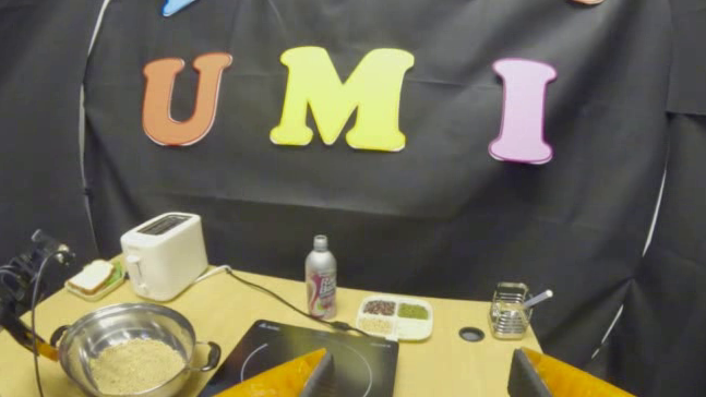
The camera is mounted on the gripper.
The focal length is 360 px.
1. the depth at the pot located at (129, 328)? Roughly is fine. Don't use digits.
Fifty-two centimetres
2. How far does the divided tray located at (395, 314) lie from the point of view of this shot? Roughly is fine. Don't use digits.
Seventy-one centimetres
3. Compute the depth of the cooktop located at (362, 377) in camera coordinates. Roughly is fine. Don't use digits.
Forty-seven centimetres
